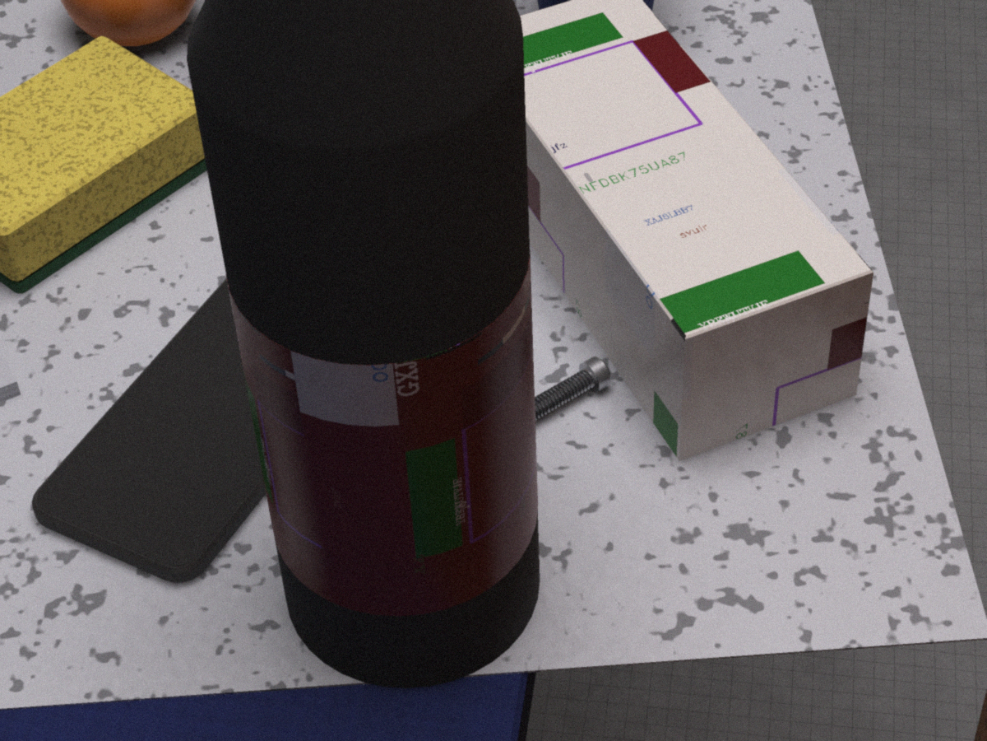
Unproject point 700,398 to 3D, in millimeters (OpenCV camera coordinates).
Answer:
(73, 10, 705)

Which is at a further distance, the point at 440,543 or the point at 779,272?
the point at 779,272

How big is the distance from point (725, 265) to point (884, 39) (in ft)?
5.046

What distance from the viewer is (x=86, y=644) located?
26.74 inches

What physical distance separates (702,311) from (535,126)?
115 millimetres

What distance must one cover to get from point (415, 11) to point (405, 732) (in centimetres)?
26.3

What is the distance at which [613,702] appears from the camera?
5.234ft

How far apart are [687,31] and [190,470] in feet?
1.068

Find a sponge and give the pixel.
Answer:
(88,156)

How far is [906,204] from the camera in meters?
1.985

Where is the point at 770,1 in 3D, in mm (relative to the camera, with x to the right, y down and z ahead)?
(126, -168, 913)

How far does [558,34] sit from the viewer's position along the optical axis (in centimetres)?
79.6

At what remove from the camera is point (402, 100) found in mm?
492

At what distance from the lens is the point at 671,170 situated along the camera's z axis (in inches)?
29.02

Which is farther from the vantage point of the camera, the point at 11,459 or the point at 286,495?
the point at 11,459

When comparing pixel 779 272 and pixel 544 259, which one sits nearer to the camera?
pixel 779 272

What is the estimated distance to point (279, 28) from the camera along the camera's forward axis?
1.600ft

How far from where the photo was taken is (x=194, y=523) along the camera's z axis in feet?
2.307
